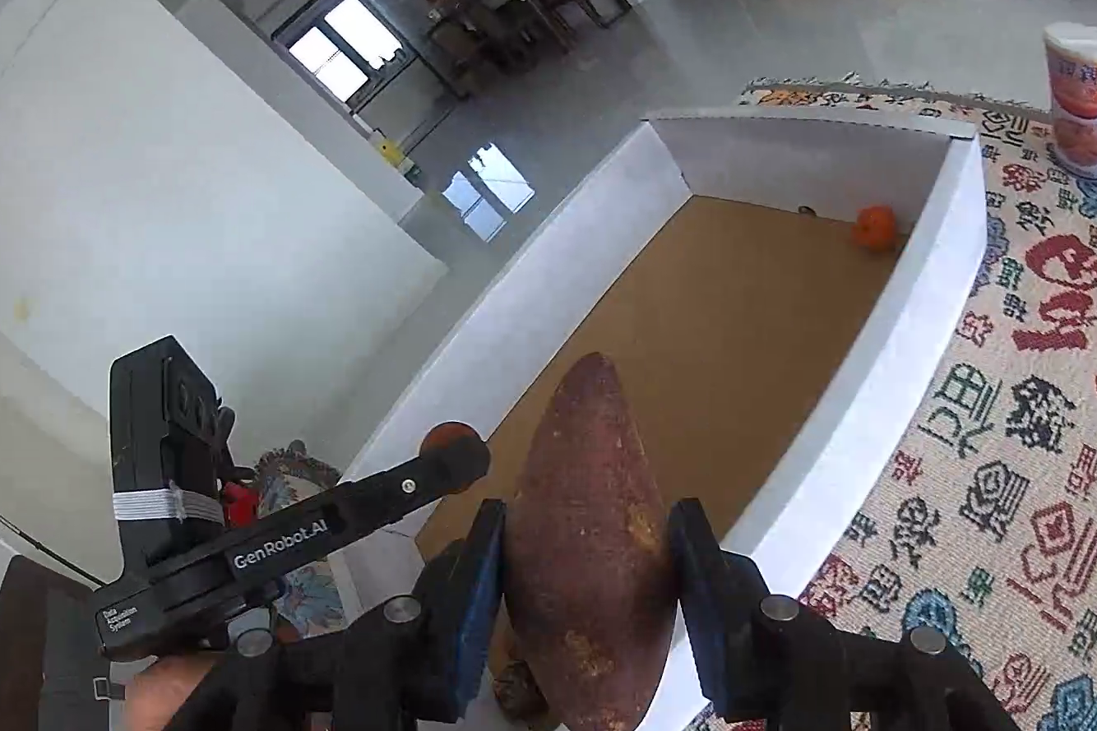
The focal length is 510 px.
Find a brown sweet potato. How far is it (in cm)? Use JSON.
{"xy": [590, 576], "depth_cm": 9.3}
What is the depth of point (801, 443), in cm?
18.5
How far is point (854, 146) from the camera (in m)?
0.276
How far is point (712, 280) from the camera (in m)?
0.396
